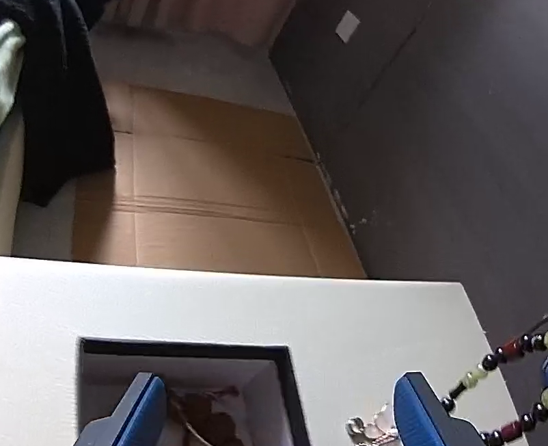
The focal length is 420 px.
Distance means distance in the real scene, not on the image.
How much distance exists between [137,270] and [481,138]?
744 millimetres

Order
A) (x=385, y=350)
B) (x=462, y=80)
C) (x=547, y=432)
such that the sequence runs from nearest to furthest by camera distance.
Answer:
(x=385, y=350)
(x=547, y=432)
(x=462, y=80)

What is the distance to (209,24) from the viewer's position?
1.425 meters

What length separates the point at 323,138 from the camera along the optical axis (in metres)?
1.257

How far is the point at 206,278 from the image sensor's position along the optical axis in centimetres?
27.9

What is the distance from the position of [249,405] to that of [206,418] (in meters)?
0.028

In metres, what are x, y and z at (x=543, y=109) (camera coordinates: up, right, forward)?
(0.222, 0.492, 0.642)

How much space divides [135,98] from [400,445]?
111.3cm

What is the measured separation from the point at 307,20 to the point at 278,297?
1358 mm

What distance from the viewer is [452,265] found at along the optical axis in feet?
2.631

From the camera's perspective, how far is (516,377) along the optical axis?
627 millimetres

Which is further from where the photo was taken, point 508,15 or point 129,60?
point 129,60

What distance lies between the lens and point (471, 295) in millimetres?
748

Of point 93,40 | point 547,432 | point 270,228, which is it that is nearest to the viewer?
point 547,432

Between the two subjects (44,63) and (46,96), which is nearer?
(44,63)

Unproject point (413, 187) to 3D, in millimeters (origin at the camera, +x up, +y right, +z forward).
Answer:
(84, 315, 922)

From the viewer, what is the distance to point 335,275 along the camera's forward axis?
98.2 cm

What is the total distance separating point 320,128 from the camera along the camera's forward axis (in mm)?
1271

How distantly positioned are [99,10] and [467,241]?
101.2cm

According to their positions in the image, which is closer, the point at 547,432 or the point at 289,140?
the point at 547,432

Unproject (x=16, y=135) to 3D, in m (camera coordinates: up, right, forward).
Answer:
(0.136, -0.371, 0.519)

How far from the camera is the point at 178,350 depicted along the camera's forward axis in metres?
0.183

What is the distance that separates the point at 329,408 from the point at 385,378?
0.058 meters
